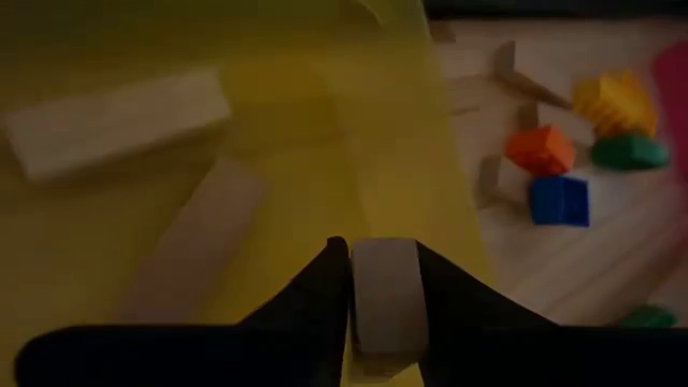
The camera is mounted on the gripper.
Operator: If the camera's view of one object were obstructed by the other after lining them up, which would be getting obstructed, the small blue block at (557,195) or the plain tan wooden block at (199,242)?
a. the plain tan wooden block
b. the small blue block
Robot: b
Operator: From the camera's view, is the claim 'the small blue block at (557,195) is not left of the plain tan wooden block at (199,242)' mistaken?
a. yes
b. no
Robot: b
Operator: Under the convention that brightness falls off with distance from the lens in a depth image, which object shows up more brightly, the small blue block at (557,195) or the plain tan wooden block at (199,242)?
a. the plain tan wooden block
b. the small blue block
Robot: a
